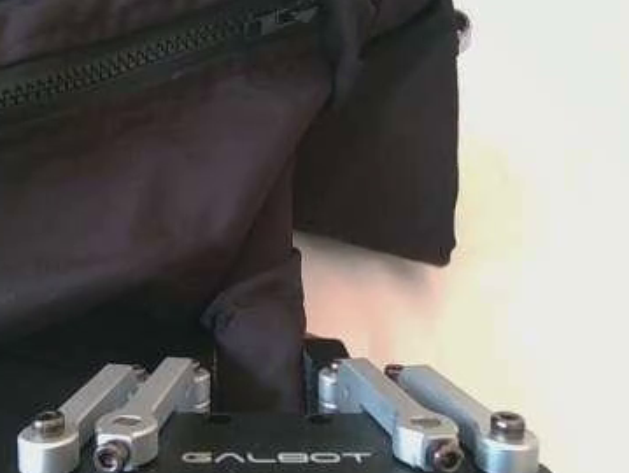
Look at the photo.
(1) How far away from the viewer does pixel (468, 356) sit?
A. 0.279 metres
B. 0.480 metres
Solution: A
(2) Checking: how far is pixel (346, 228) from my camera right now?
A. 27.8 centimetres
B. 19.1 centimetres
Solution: A
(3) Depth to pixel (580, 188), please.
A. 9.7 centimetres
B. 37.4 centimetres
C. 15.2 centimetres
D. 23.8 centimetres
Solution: B
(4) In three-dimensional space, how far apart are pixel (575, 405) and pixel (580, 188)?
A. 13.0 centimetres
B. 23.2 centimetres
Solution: A
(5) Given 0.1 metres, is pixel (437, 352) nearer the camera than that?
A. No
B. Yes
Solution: A
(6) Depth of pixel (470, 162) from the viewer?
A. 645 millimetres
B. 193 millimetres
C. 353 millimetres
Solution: C
